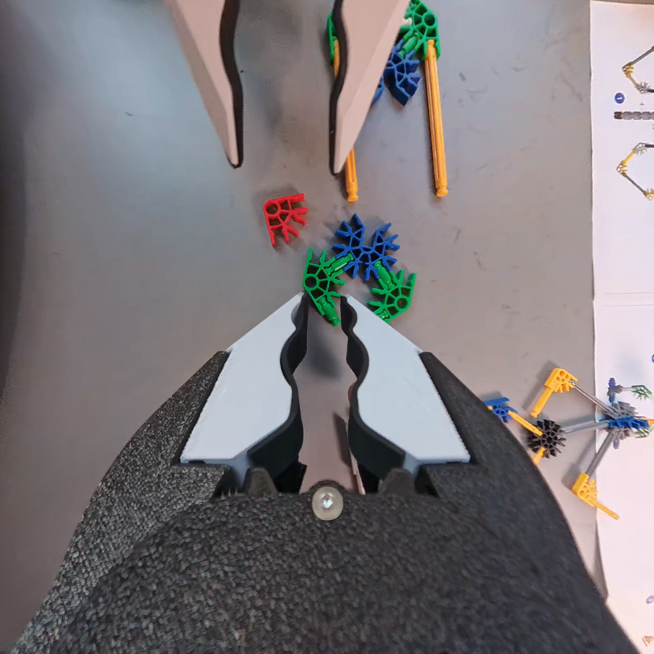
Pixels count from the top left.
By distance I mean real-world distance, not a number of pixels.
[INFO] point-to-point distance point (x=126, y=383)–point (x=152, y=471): 0.110 meters.
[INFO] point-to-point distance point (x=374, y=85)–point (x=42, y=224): 0.173 meters.
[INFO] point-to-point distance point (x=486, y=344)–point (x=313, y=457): 0.125 meters.
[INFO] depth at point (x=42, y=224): 0.141 meters.
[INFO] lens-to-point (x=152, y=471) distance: 0.060 meters.
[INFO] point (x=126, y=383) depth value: 0.147 meters.
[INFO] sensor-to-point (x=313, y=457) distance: 0.159 meters.
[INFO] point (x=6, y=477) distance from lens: 0.140 meters.
